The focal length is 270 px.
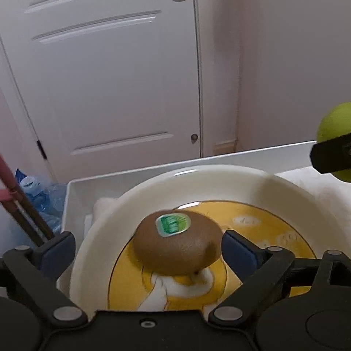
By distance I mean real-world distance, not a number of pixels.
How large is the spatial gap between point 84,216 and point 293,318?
0.195 meters

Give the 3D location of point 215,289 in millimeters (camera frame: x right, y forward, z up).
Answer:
(30, 182, -82)

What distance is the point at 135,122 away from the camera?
118.9 cm

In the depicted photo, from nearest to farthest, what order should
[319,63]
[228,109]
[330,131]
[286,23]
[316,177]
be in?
1. [330,131]
2. [316,177]
3. [319,63]
4. [286,23]
5. [228,109]

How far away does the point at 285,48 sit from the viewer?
2.377 feet

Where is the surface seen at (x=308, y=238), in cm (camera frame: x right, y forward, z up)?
(11.1, 20.1, -5.1)

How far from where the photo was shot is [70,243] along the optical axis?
12.6 cm

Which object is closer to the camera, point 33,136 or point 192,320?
point 192,320

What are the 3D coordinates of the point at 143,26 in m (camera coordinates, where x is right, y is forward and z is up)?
(-0.109, 0.904, 0.558)

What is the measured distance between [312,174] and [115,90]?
0.955m

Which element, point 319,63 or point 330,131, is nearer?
point 330,131

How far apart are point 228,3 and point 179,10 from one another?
0.198 m

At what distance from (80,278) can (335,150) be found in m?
0.168

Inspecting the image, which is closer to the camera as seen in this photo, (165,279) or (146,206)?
(165,279)

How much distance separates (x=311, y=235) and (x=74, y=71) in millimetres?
1024

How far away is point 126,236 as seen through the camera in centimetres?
20.6

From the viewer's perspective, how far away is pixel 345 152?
0.112 metres

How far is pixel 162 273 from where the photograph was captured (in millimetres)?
180

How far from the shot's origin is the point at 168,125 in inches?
48.77

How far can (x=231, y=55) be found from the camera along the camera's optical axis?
1054 mm

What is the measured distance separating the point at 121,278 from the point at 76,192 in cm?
8.4

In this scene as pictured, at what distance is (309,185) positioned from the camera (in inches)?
10.07

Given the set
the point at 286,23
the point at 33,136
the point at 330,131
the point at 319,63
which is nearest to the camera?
the point at 330,131
